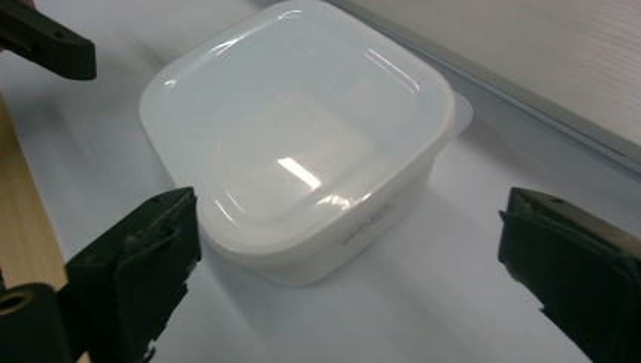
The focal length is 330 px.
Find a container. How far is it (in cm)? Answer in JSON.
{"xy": [295, 142], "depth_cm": 12.3}
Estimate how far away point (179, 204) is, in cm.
7.9
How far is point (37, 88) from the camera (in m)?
0.282
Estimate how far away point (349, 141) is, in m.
0.120
